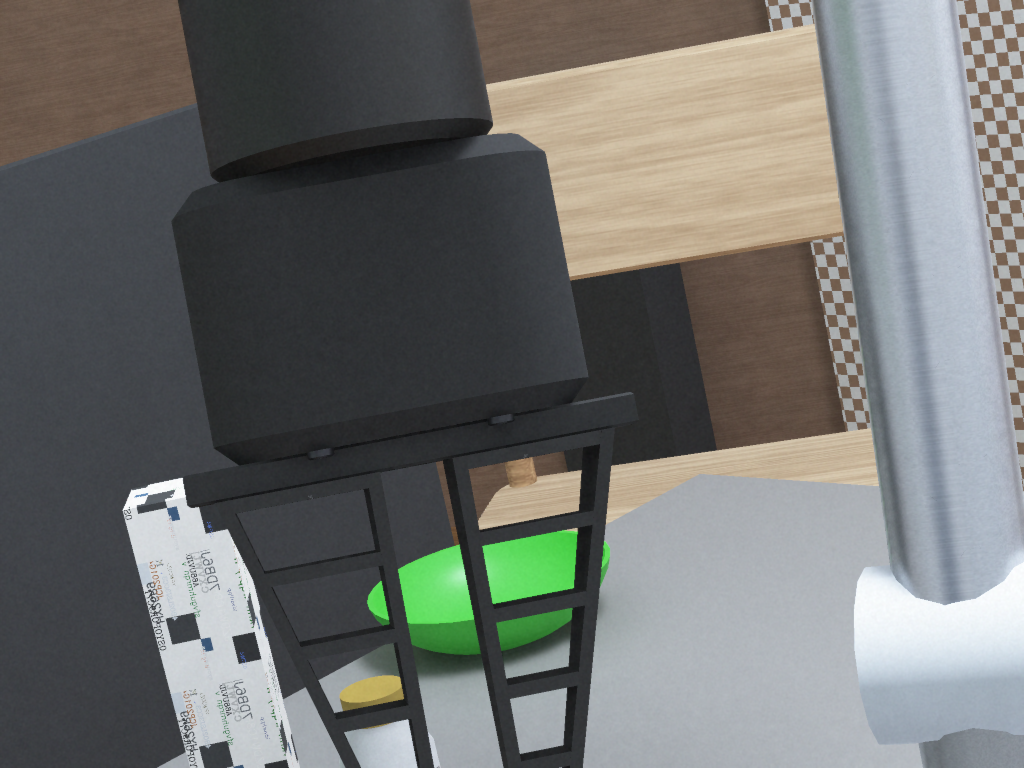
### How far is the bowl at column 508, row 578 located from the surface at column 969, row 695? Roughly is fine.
About 67 cm.

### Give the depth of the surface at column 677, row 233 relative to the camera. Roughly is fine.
About 242 cm.

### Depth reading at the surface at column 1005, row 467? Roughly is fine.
About 92 cm.

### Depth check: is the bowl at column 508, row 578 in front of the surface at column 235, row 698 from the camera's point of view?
No.

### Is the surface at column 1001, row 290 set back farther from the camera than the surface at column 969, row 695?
Yes.

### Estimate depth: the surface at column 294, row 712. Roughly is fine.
About 145 cm.

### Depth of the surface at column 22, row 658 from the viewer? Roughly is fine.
About 168 cm.

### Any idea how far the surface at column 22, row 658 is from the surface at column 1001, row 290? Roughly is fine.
About 204 cm.

